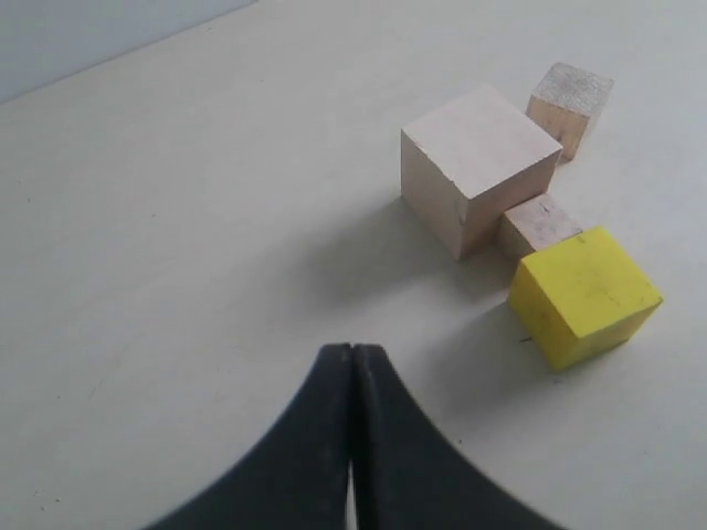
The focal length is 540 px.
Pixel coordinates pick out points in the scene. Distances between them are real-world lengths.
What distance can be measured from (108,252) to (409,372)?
0.861 ft

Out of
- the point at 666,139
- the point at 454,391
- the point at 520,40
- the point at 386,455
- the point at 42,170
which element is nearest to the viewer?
the point at 386,455

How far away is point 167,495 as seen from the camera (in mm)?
343

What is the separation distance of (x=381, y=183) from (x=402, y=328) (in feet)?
0.443

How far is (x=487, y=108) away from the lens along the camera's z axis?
39.3 centimetres

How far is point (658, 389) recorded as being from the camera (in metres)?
0.355

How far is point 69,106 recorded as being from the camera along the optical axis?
550 millimetres

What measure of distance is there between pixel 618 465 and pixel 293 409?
31.8 centimetres

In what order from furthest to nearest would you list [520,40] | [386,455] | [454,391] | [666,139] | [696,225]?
1. [520,40]
2. [666,139]
3. [696,225]
4. [454,391]
5. [386,455]

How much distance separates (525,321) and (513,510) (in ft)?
1.099

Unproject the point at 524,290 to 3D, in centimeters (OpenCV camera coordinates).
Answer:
(11.4, 3.3, 36.1)

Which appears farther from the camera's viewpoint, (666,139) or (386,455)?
(666,139)

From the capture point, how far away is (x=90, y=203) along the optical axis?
479 mm

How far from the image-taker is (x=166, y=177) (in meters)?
0.489

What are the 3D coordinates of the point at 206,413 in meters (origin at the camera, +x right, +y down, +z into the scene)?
(-0.098, 0.117, 0.369)

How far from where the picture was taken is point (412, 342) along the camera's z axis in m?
0.385

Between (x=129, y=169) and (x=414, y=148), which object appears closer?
(x=414, y=148)

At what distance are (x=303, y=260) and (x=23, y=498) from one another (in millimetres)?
240

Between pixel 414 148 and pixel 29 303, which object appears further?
pixel 29 303

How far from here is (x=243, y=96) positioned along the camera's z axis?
53.9cm

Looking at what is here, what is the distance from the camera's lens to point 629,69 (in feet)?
1.696

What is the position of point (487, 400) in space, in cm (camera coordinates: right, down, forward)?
(9.0, 10.5, 36.0)

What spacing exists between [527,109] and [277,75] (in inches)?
9.79
